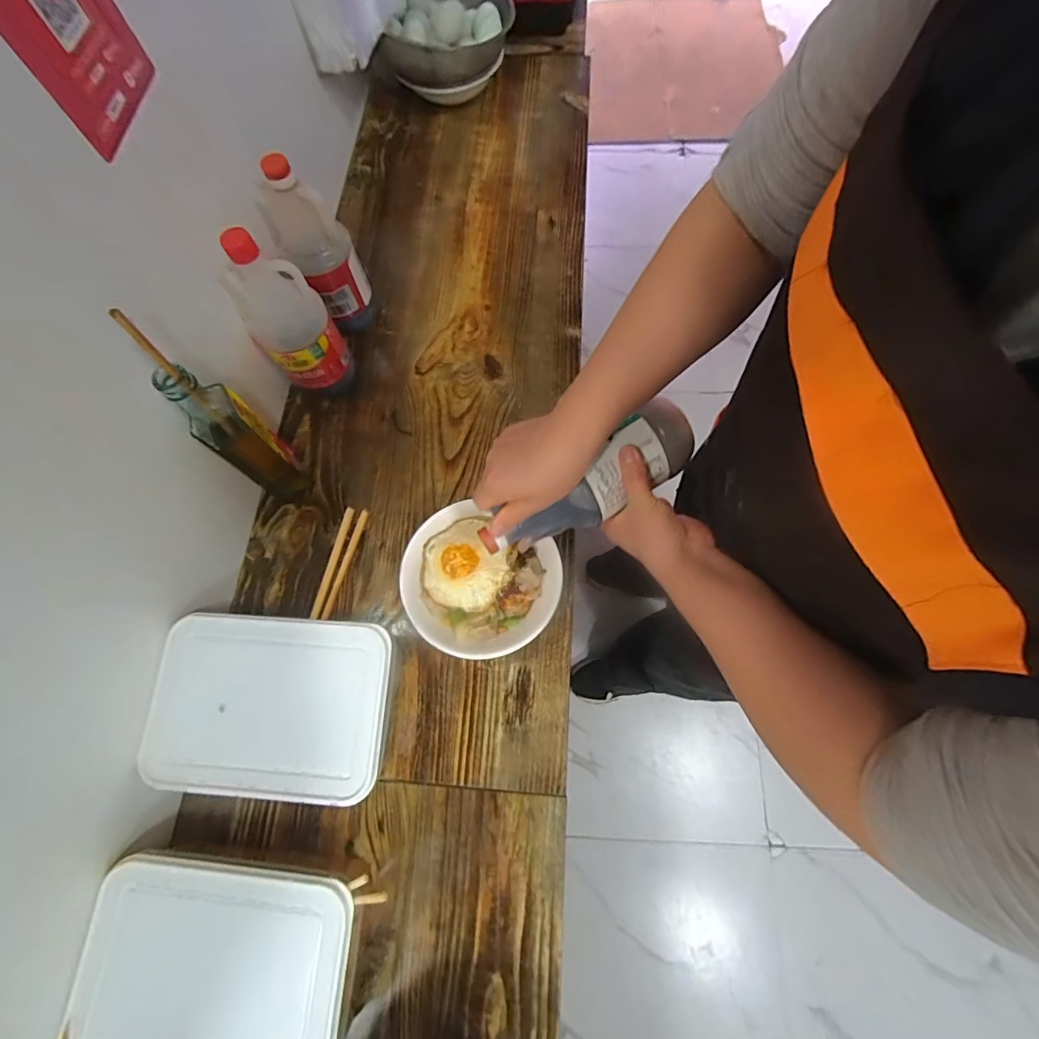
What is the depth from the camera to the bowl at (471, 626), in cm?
49.4
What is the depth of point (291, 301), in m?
0.497
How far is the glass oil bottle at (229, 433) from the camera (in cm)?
48.4
